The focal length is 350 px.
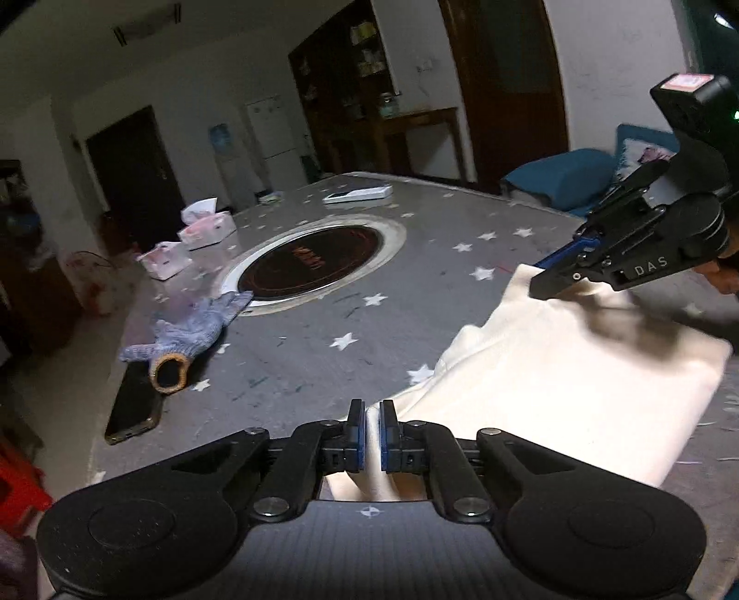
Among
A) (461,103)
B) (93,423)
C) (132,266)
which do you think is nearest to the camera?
(93,423)

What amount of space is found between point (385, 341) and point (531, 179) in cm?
117.2

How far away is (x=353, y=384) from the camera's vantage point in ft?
0.878

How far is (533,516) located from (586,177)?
59.99 inches

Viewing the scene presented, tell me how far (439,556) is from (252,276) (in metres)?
0.526

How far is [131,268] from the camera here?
8.834 ft

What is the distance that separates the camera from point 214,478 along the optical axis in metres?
0.063

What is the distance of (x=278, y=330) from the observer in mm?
362

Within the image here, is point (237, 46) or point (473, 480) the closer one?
point (473, 480)

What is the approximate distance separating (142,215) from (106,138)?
1296 millimetres

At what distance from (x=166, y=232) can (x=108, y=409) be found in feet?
15.195

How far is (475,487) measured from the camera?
0.217ft

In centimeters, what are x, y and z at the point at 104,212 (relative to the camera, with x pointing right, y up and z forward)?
(-346.0, 145.5, 326.0)

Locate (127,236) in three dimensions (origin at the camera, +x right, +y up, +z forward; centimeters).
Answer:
(-323.8, 116.8, 360.8)

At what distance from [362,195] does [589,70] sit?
166.9cm

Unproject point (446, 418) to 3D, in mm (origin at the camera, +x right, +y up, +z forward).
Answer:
(39, -49, 173)

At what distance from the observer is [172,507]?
5.1 cm

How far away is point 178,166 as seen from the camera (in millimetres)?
3747

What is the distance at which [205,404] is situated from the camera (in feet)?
0.942

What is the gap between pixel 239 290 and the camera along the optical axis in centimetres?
48.8

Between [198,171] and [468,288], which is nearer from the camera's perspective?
[468,288]

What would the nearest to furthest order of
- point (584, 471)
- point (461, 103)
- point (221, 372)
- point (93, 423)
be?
point (584, 471) < point (221, 372) < point (93, 423) < point (461, 103)

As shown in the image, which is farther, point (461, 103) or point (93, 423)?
point (461, 103)
